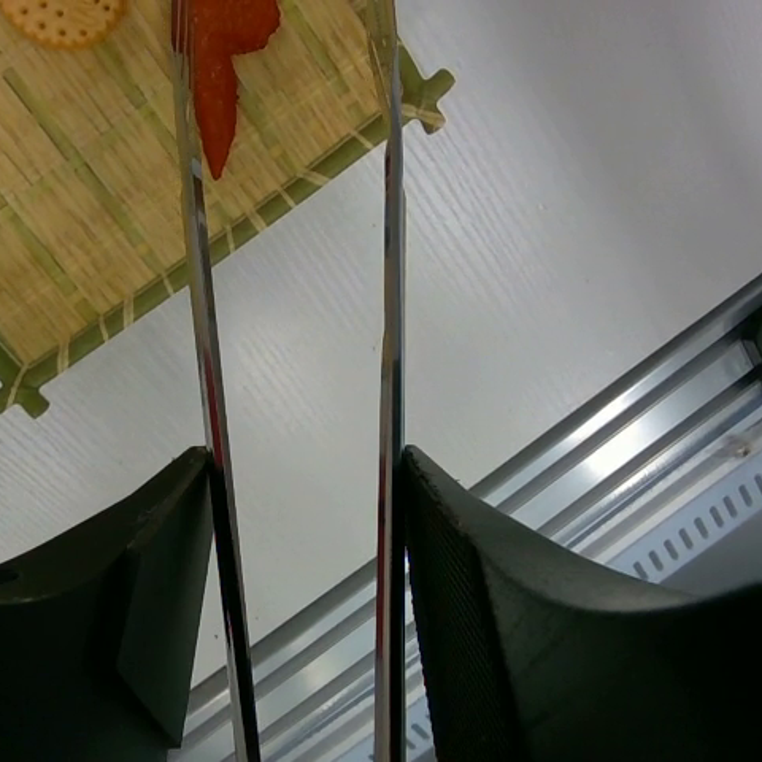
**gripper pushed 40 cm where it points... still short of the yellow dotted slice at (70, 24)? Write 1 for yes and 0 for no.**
0

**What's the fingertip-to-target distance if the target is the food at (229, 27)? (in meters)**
0.170 m

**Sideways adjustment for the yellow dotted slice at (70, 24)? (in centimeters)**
left 8.4 cm

